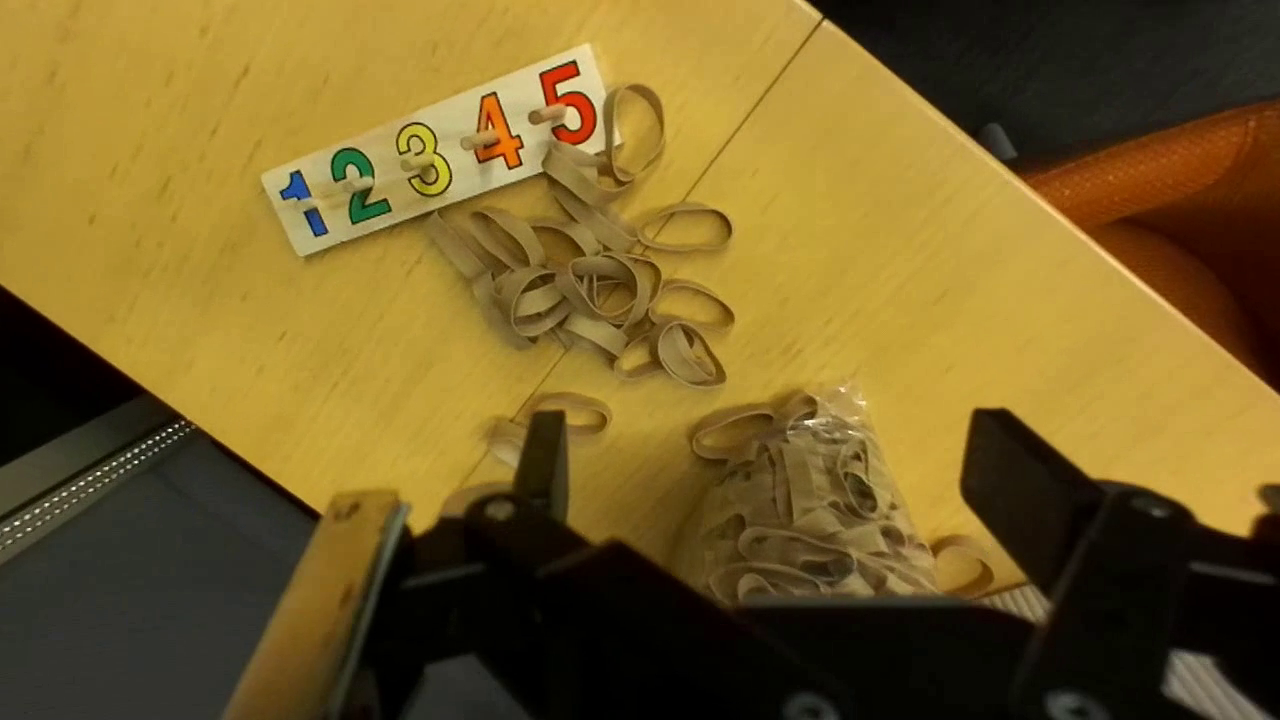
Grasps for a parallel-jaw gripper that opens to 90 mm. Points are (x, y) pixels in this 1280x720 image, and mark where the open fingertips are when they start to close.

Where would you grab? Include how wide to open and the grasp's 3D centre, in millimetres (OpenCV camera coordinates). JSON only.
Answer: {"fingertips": [[417, 89], [466, 218]], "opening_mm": 74, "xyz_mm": [-112, -117, 420]}

